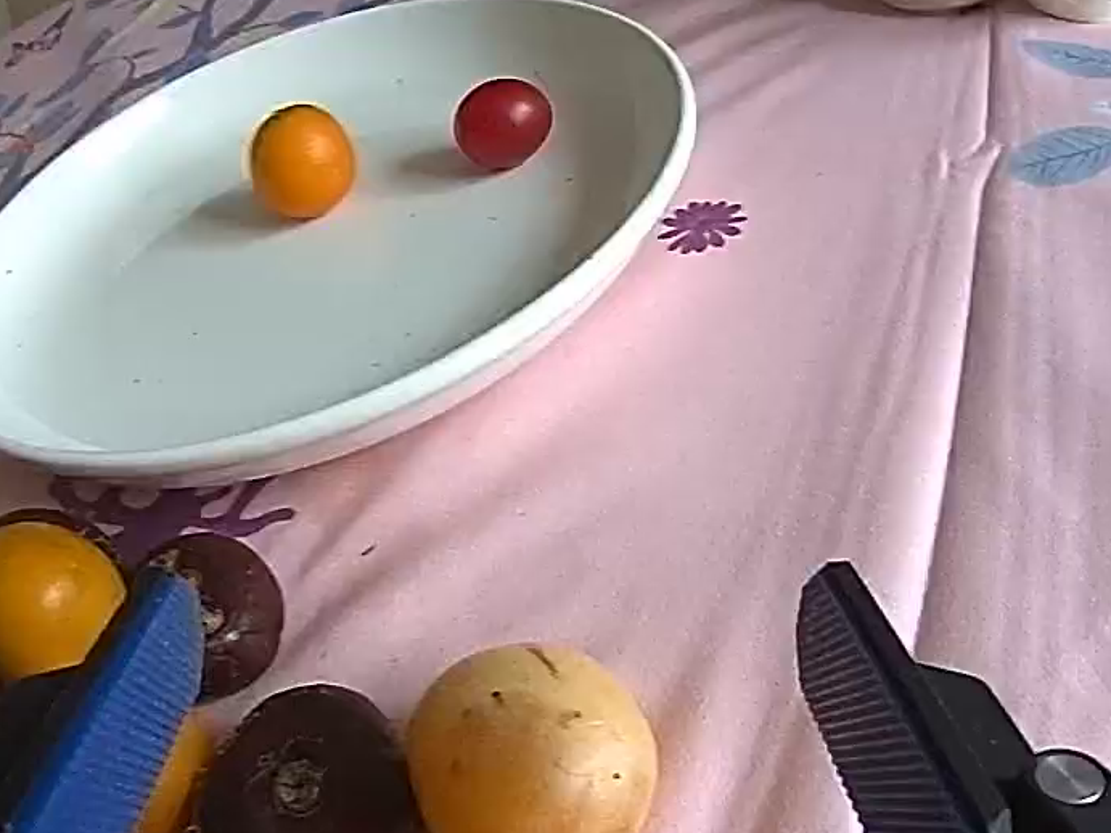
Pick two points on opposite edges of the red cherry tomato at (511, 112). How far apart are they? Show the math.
Actual span: about 3.3 cm
Edges: (467, 158), (537, 87)
Apparent span = sqrt((537 - 467)^2 + (158 - 87)^2) = 100 px
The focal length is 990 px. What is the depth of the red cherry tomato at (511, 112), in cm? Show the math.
Depth = focal length * actual span / apparent span = 990 * 3.3 / 100 = 32.7 cm
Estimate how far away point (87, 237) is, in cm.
36.1
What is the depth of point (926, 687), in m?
0.08
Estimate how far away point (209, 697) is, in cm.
19.9
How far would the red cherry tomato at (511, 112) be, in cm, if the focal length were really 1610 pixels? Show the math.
Depth = focal length * actual span / apparent span = 1610 * 3.3 / 100 = 53.1 cm
